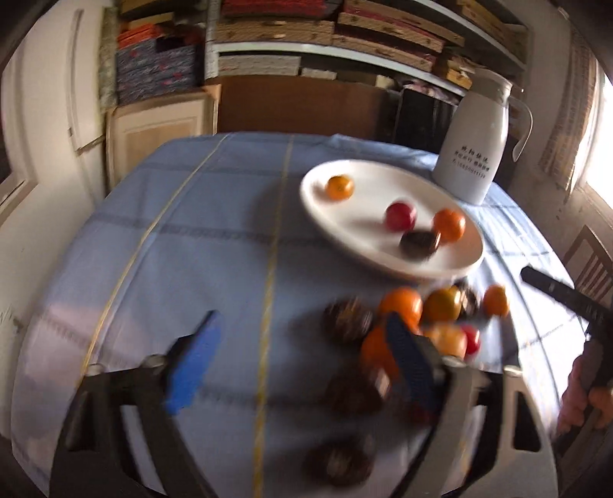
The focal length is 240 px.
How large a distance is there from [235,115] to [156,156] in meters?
0.714

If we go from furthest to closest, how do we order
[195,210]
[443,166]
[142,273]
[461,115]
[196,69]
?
[196,69]
[443,166]
[461,115]
[195,210]
[142,273]

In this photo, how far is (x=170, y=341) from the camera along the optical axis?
15.8 cm

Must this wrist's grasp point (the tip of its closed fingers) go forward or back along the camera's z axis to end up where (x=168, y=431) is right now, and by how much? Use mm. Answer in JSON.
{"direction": "back", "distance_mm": 90}

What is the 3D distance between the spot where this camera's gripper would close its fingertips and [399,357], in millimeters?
60

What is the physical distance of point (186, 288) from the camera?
0.197 m

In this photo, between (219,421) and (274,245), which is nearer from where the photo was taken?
(219,421)

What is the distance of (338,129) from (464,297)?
1.066 meters

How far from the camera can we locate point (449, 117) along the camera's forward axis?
904mm

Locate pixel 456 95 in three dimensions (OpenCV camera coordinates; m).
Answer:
(0.935, -0.958, 0.971)

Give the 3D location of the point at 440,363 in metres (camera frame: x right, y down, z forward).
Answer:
(0.050, 0.040, 0.068)

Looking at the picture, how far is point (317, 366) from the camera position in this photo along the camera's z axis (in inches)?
6.33

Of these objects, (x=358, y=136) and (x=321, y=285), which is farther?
(x=358, y=136)

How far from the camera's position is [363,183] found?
0.357 m

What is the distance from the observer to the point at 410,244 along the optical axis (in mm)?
227

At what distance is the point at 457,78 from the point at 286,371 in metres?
1.451

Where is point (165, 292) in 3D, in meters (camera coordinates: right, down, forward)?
(-0.128, 0.037, 0.190)

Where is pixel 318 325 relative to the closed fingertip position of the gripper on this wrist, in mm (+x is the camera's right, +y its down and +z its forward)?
(13, 26, 57)

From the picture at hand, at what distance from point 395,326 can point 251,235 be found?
0.193 meters

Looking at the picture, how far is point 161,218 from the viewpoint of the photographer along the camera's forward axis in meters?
0.262

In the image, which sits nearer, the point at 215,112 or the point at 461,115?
the point at 461,115

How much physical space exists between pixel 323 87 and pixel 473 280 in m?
1.059

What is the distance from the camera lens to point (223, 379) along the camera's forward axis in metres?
0.145

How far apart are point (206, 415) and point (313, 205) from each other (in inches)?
8.67

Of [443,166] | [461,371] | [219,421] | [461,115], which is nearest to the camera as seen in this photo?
[461,371]

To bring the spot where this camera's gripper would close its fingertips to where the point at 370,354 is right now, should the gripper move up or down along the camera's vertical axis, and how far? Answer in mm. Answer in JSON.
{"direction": "down", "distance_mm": 33}

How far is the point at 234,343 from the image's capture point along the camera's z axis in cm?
16.7
